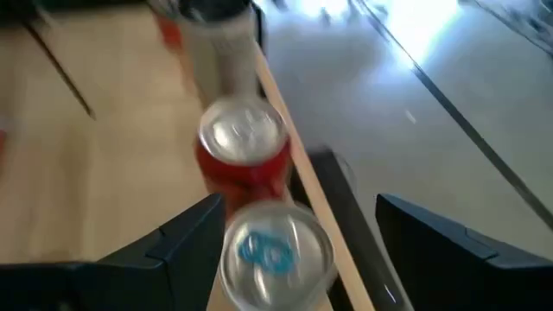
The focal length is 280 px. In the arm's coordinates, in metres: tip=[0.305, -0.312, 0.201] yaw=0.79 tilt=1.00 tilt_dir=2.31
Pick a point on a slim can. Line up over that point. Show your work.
Slim can: at (277, 269)
Where the gripper would land: (298, 232)
Gap right in the picture ≈ -0.010 m
Gap up in the picture ≈ -0.017 m
Picture right, in the arm's axes = (cos(yaw), sin(yaw)) = (cos(0.79), sin(0.79)) = (0.704, 0.710)
Picture up, in the arm's axes = (-sin(yaw), cos(yaw)) = (-0.710, 0.704)
Move = gap right · picture right + gap up · picture up = -0.010 · (0.704, 0.710) + (-0.017) · (-0.710, 0.704) = (0.005, -0.019) m
New position = tip + move = (0.305, -0.312) + (0.005, -0.019) = (0.310, -0.331) m
Length of the move = √(0.005² + (-0.019)²) = 0.01965 m
Lined up before the move (within 0.02 m)? 0.01965 < 0.02, so yes
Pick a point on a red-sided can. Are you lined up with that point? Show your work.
Red-sided can: at (243, 146)
Where the gripper would land: (298, 232)
Gap right in the picture ≈ -0.031 m
Gap up in the picture ≈ 0.057 m
Picture right, in the arm's axes = (cos(yaw), sin(yaw)) = (cos(0.79), sin(0.79)) = (0.704, 0.710)
Picture up, in the arm's axes = (-sin(yaw), cos(yaw)) = (-0.710, 0.704)
Move = gap right · picture right + gap up · picture up = -0.031 · (0.704, 0.710) + 0.057 · (-0.710, 0.704) = (-0.062, 0.018) m
New position = tip + move = (0.305, -0.312) + (-0.062, 0.018) = (0.243, -0.294) m
Length of the move = √((-0.062)² + 0.018²) = 0.065 m
Lined up (within 0.02 m)? 0.065 ≥ 0.02, so no
